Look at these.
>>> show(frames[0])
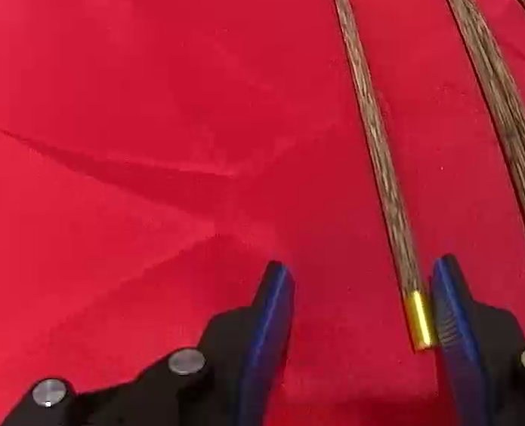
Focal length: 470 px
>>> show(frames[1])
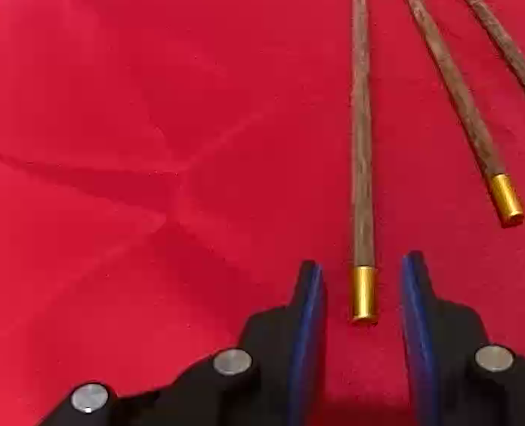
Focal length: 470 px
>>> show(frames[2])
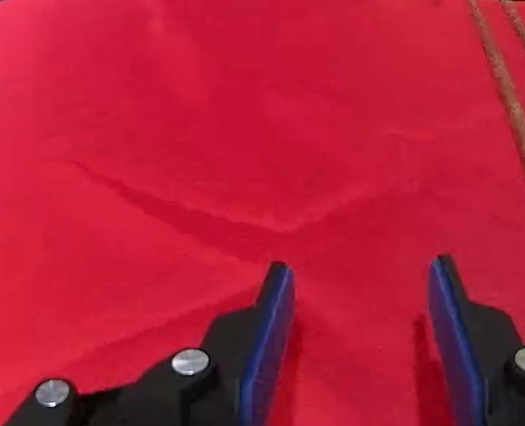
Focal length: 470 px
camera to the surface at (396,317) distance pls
Approximately 15.5 centimeters.
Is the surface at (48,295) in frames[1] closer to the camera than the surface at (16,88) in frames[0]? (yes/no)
Yes.
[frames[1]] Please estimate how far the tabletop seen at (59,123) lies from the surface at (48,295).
Approximately 9.3 centimeters.
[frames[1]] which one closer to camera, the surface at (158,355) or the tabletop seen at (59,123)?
The surface at (158,355).
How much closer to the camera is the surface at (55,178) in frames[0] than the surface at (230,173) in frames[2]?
2.9 centimeters.
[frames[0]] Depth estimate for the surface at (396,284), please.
Approximately 12.9 centimeters.
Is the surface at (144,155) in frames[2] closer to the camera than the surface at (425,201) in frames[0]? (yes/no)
No.
